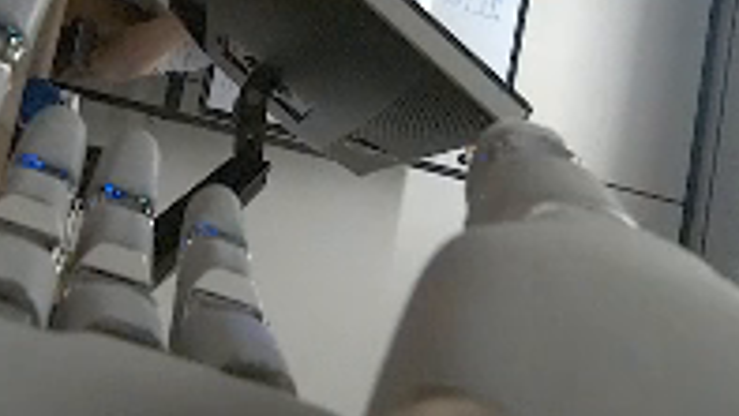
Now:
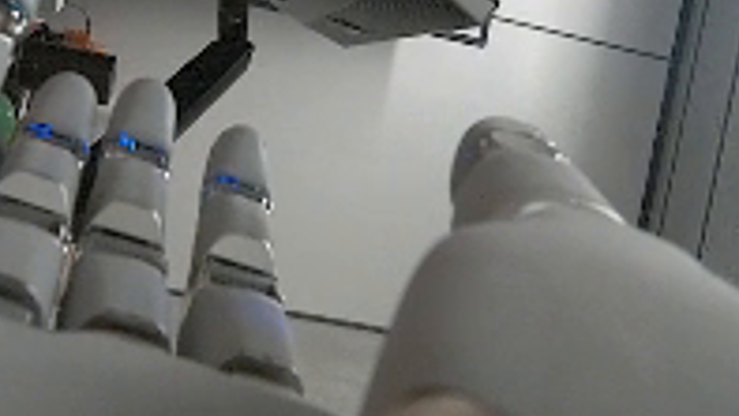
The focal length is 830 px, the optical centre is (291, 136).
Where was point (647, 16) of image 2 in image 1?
[657, 160]
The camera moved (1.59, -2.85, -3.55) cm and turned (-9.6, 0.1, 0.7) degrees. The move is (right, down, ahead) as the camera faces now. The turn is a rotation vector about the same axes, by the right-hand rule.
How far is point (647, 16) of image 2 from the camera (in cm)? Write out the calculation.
Same point in image 1: (657, 160)
Lens distortion: small, but non-square pixels can throw off triangulation
Depth ≈ 238.5 cm
